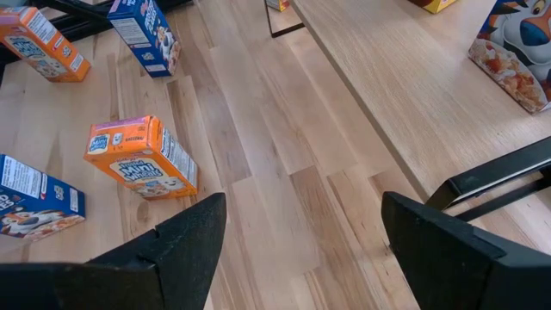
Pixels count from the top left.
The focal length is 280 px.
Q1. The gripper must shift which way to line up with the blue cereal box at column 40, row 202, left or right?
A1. Left

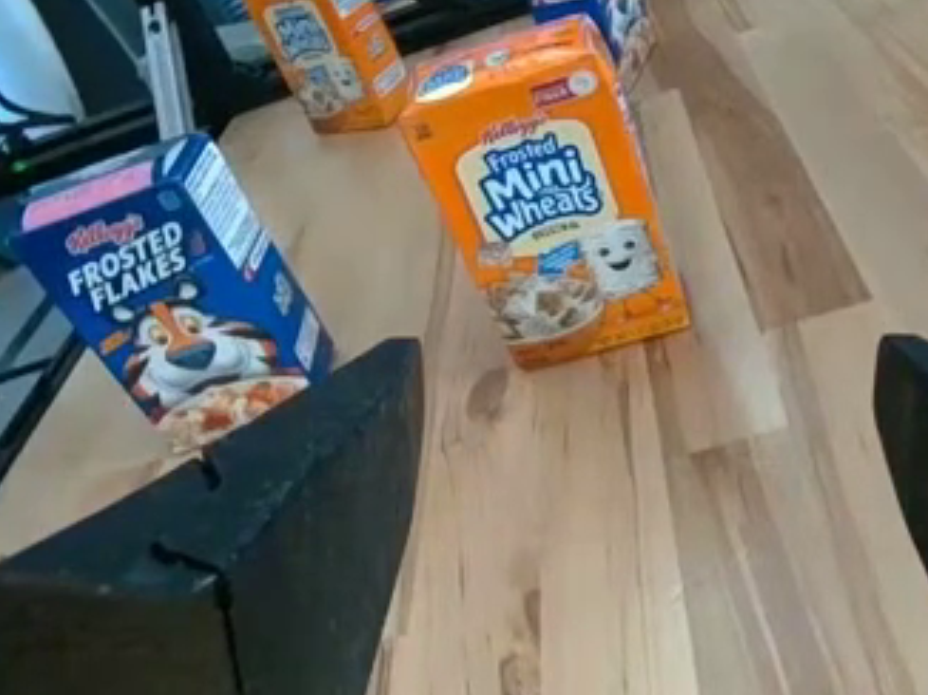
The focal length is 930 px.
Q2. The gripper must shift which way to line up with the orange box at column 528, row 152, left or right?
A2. Left

